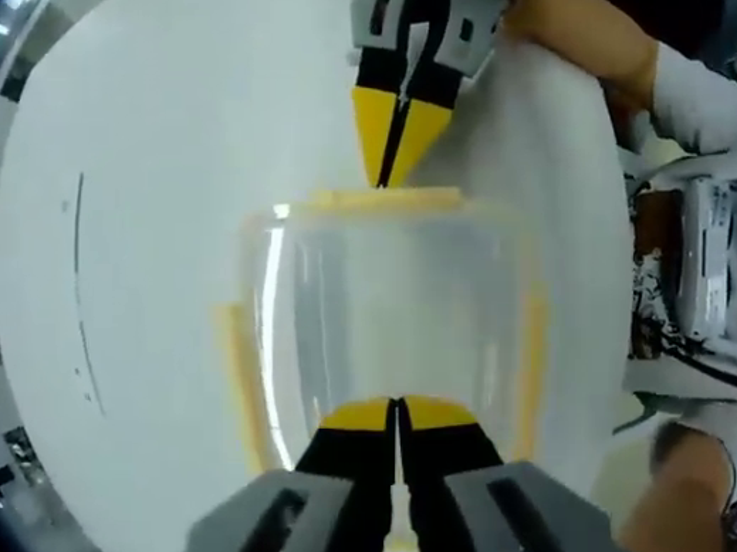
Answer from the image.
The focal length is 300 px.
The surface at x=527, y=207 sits nineteen centimetres from the camera.
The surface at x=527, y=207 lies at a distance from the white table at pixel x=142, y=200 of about thirty-two centimetres.
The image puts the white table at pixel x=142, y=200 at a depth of twenty-one centimetres.
